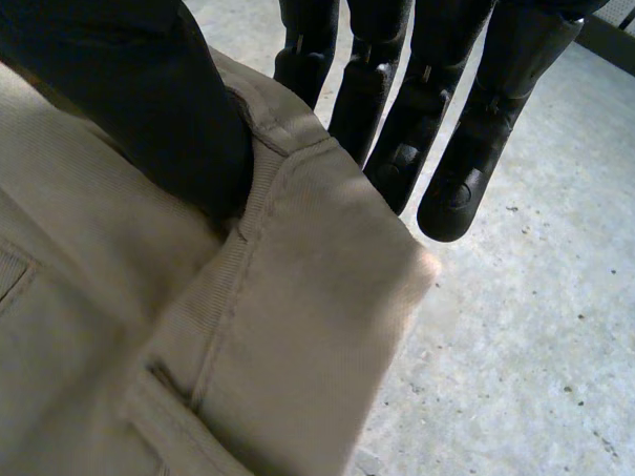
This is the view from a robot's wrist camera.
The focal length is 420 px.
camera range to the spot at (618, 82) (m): 1.059
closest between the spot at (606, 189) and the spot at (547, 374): spot at (547, 374)
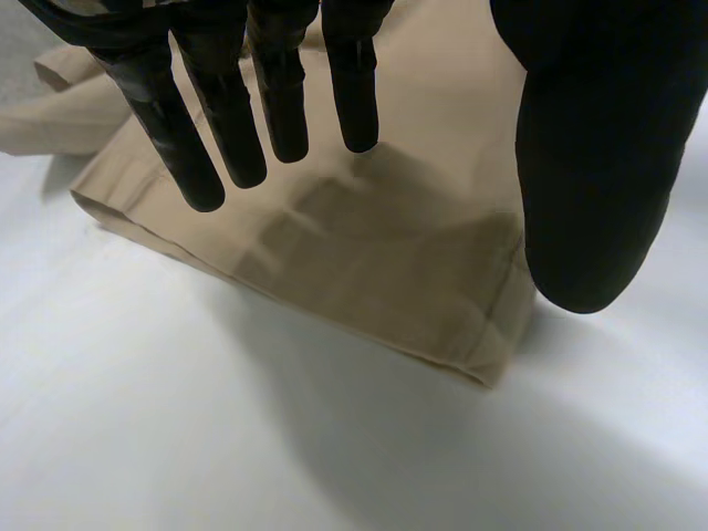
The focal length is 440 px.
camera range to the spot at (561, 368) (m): 0.123
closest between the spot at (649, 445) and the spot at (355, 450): spot at (649, 445)
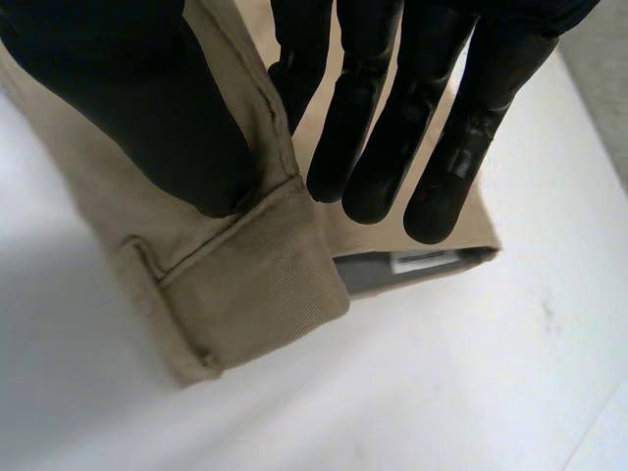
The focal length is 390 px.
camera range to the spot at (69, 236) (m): 0.178
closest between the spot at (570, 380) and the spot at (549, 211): spot at (570, 380)
